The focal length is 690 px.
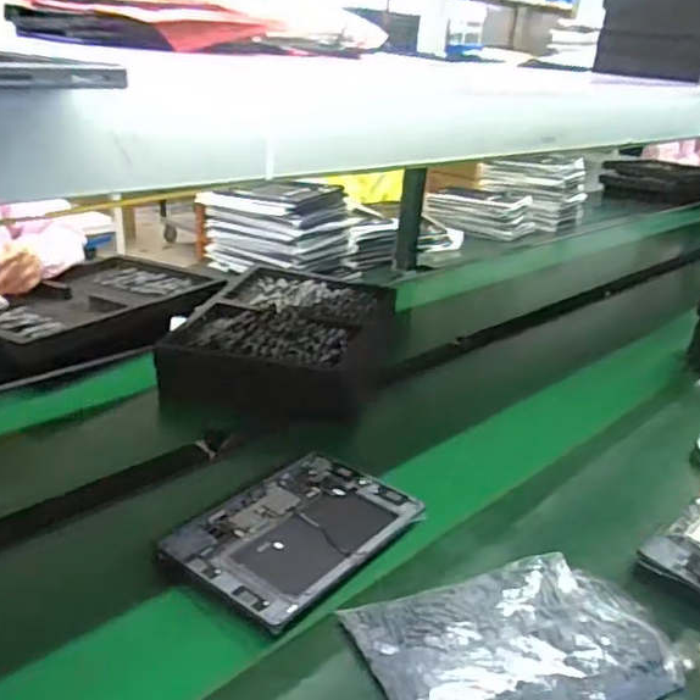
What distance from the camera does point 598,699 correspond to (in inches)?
21.78

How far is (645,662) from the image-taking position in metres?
0.597

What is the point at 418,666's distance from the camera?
550mm

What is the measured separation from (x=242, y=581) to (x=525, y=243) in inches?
57.71

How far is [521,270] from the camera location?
74.22 inches

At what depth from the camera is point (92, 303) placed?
112.8 cm

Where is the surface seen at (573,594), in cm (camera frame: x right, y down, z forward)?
(22.3, 24.6, 66.8)

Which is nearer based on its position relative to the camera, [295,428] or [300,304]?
[295,428]

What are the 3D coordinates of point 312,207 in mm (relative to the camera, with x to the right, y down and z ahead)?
(-74, -272, 1409)

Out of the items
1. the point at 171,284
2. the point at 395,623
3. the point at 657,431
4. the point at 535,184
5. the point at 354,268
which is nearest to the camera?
the point at 395,623

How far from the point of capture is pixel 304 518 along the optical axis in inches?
28.85

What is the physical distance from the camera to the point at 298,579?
2.132 ft

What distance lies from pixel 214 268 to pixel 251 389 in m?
0.558

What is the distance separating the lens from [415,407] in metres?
1.198

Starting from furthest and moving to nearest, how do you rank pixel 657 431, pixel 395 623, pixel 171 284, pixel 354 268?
1. pixel 354 268
2. pixel 171 284
3. pixel 657 431
4. pixel 395 623

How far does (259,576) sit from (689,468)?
615 mm

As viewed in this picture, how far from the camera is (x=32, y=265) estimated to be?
3.798 feet

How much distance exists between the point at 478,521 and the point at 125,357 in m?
0.624

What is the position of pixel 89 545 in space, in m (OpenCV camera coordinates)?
(-0.284, 0.215, 0.730)

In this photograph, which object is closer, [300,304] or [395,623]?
[395,623]

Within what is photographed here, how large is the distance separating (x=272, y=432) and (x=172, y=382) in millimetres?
166

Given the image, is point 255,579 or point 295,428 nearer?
point 255,579

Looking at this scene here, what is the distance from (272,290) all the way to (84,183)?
0.915 m
